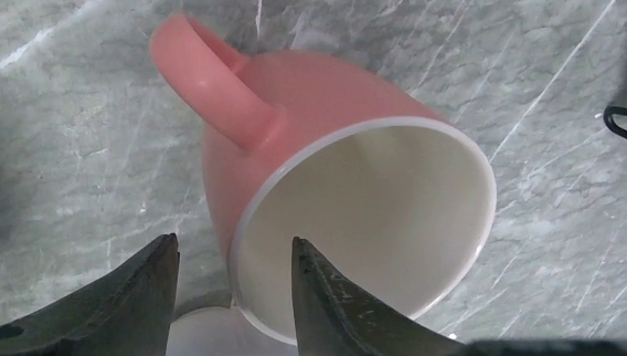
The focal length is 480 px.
Q: depth from camera for point (428, 42)
[cm] Answer in a sentence.
A: Point (428, 42) sits about 23.4 cm away.
Q: Which is the more distant of point (581, 331) and point (283, 330)? Answer in a sentence.
A: It's point (581, 331).
Q: Guess how far point (286, 326) is from the lens. [cm] Answer in a sentence.
A: I'd say 14.9 cm.
Q: depth from camera for point (183, 306)
[cm] Tell me briefly.
A: Around 26.2 cm.
Q: How far into the scene is point (11, 119), counting from the camera, in cm? Tell me briefly.
A: Approximately 18.0 cm.
Q: Let me know the depth of point (619, 20). [cm] Tell me briefly.
A: Depth: 26.9 cm.
Q: In the actual world, point (428, 42) is how far from point (286, 326), in cm? Tell me briefly.
A: Around 15.3 cm.
